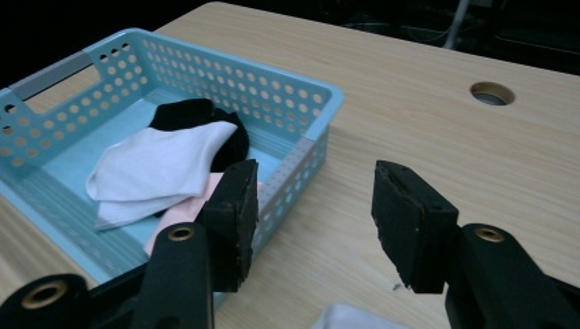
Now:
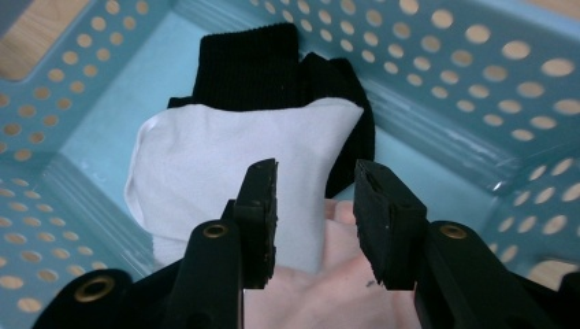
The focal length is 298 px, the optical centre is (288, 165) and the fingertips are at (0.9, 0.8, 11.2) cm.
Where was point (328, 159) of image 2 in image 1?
[214, 149]
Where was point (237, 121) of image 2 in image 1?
[169, 134]
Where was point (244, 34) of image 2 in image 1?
[181, 103]
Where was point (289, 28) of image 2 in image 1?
[207, 101]
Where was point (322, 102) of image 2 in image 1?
[216, 123]
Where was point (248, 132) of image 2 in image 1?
[174, 137]
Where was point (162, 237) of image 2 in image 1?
[107, 202]
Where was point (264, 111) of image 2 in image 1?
[185, 128]
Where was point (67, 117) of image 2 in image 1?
[57, 144]
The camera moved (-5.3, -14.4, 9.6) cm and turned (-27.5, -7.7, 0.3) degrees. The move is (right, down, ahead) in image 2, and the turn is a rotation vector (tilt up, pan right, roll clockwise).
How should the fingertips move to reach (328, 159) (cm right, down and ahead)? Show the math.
Match in image 1: (214, 149)
Lens distortion: small
Without the rotation = (214, 149) rotated by (27.5, 7.7, -0.3) degrees = (247, -8)
Shift in y = -8 - 159 = -167 px
Pixels from centre = -8 - 165 = -173 px
Depth = (focal length * move down - pixels from centre * move ahead) / shift = (298 * (-14.4) - (-173) * 9.6) / (-167) = (-4291.2 - (-1660.8)) / (-167) = -2630.4 / (-167) = 15.8 cm
Right of the camera = (x - centre x) * depth / focal length = (328 - 288) * 15.8 / 298 = 2.1 cm
Down from the camera = (y - centre y) * depth / focal length = (159 - 165) * 15.8 / 298 = -0.3 cm
Offset = (right, down, depth) - fingertips = (2.1, -0.3, 15.8) - (0.9, 0.8, 11.2) = (1.2, -1.1, 4.6) cm
Between the fingers? no
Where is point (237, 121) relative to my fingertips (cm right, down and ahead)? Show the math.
Match in image 1: (169, 134)
Lens distortion: small
Without the rotation = (169, 134) rotated by (27.5, 7.7, -0.3) degrees = (196, -25)
Shift in y = -25 - 121 = -146 px
Pixels from centre = -25 - 165 = -190 px
Depth = (focal length * move down - pixels from centre * move ahead) / shift = (298 * (-14.4) - (-190) * 9.6) / (-146) = (-4291.2 - (-1824)) / (-146) = -2467.2 / (-146) = 16.9 cm
Right of the camera = (x - centre x) * depth / focal length = (237 - 288) * 16.9 / 298 = -2.9 cm
Down from the camera = (y - centre y) * depth / focal length = (121 - 165) * 16.9 / 298 = -2.5 cm
Offset = (right, down, depth) - fingertips = (-2.9, -2.5, 16.9) - (0.9, 0.8, 11.2) = (-3.8, -3.3, 5.7) cm
Between the fingers? no
